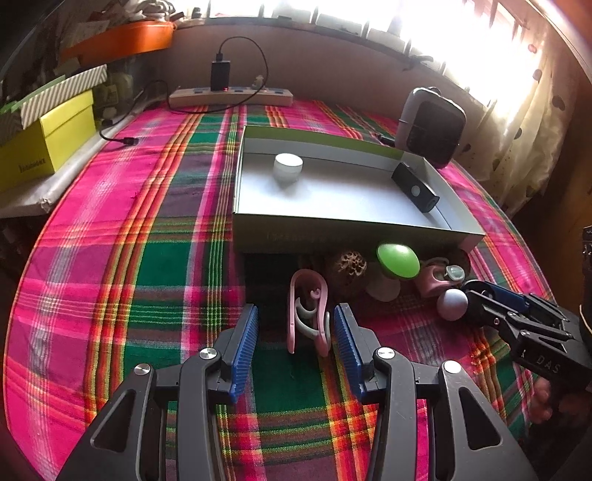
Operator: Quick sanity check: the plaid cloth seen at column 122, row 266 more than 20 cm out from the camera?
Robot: no
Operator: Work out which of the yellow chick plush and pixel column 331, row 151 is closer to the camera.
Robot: No yellow chick plush in view, so I can't say.
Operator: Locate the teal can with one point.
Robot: I can't tell, because I don't see any teal can.
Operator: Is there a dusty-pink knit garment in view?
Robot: no
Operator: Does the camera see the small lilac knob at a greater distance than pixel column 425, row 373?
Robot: yes
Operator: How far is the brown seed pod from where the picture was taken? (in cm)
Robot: ~13 cm
